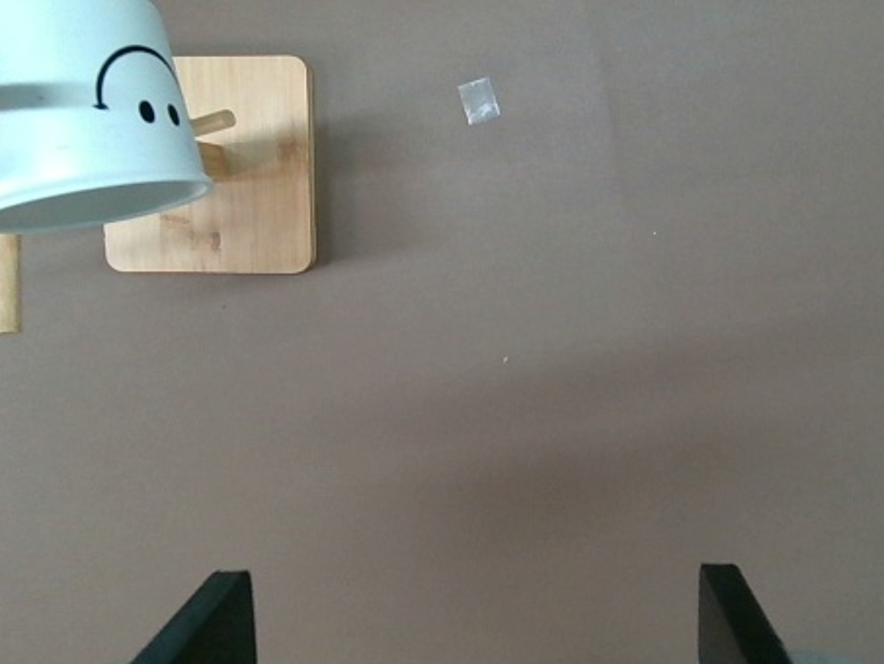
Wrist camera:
Before grasping the white cup, what lateral and vertical alignment move is needed?
Answer:
Just 165 millimetres to the left and 121 millimetres up.
What is the projected distance from the fingertips to the small pale scrap along the approach direction?
Answer:
Roughly 412 millimetres ahead of the tips.
Relative to my fingertips, how far to the side is the small pale scrap?
Answer:
Best guess: 29 millimetres to the left.
wrist view, how much up or down to line the jaws with the small pale scrap?
Answer:
Estimate: 178 millimetres up.
How far does the arm still need to advance before the fingertips are even with the white cup?
Answer:
135 millimetres or so.
